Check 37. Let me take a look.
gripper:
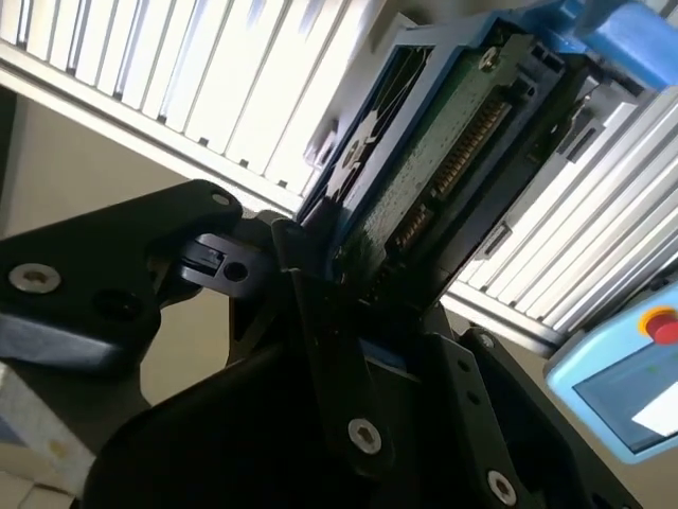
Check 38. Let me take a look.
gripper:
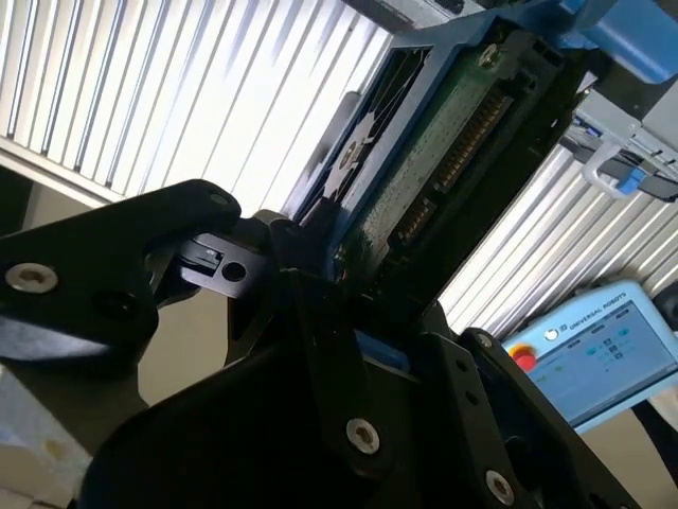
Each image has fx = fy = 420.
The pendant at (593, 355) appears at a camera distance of 57.8 centimeters.
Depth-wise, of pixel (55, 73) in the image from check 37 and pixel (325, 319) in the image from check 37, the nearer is pixel (325, 319) in the image from check 37.
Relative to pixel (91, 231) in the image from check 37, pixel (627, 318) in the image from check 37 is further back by 32.2 centimeters.
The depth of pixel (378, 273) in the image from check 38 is 11.0 centimeters.
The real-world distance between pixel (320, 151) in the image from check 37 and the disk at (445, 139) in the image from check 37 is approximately 27.8 centimeters.
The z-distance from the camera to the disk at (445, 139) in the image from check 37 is 10.6 centimeters.
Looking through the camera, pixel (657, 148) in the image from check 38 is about 31.7 centimeters away.
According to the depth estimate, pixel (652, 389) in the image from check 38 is 60.6 centimeters from the camera.
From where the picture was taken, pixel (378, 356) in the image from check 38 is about 10.6 centimeters away.
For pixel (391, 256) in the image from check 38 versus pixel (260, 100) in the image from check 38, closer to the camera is pixel (391, 256) in the image from check 38.
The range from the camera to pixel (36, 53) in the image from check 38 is 46.5 centimeters.
